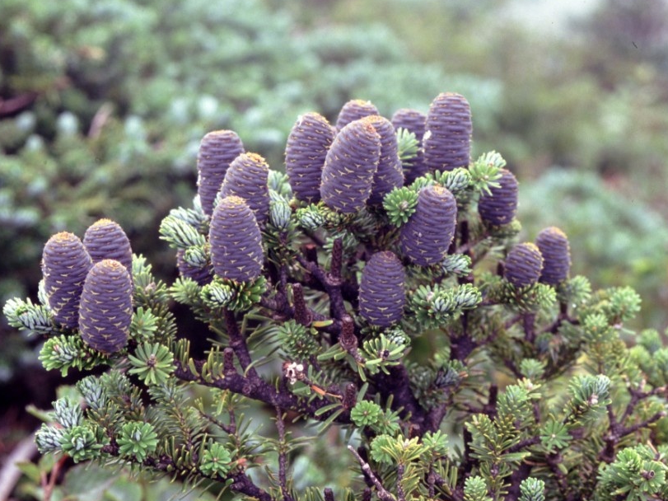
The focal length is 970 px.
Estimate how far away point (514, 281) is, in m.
0.67
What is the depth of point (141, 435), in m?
0.59
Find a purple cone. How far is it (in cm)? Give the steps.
Position in the image: (106, 306)
Endpoints: (103, 351), (109, 260)
Size in the image = √((109 − 103)² + (351 − 260)²) = 91 px
True size ≈ 5.4 cm
Depth = focal length × true size / size in the image = 970 × 5.4 / 91 = 57.6 cm
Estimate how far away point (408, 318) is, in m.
0.65
